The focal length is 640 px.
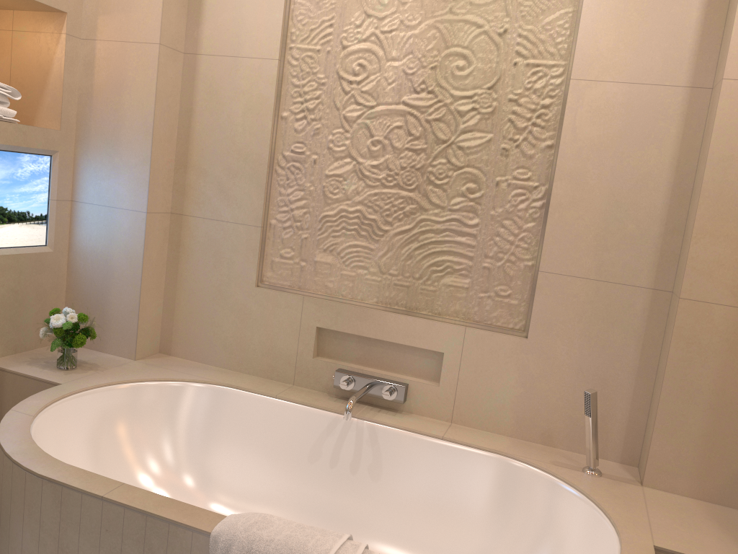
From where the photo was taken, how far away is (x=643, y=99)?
6.66 feet

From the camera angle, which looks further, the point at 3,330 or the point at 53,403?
the point at 3,330

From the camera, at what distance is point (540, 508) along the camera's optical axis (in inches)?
79.0

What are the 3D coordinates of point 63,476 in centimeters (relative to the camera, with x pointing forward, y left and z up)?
(160, 77, -50)

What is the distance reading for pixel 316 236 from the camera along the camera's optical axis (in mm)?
2471

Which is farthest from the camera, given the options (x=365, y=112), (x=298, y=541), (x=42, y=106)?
(x=42, y=106)

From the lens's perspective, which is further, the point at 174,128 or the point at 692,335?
the point at 174,128

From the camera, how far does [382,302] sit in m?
2.41

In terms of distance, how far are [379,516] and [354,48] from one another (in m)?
1.66

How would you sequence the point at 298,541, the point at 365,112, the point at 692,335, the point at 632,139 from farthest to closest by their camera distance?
1. the point at 365,112
2. the point at 632,139
3. the point at 692,335
4. the point at 298,541

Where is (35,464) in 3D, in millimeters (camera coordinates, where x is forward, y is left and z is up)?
(1643, 857, -483)

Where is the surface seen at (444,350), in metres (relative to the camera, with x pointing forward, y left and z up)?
(2.32, -0.27, -0.27)

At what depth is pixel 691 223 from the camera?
1.93 meters

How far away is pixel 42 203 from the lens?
2.50 metres

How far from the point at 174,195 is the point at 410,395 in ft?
4.12

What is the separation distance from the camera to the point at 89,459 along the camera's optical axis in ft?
7.18

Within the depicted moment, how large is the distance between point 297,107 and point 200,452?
53.4 inches

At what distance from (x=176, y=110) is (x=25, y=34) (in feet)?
2.13

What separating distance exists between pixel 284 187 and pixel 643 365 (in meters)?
1.44

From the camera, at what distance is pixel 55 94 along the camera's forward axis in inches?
98.4

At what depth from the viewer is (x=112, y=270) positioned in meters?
2.58

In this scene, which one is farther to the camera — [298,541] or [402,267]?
[402,267]

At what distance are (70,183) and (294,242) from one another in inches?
37.7
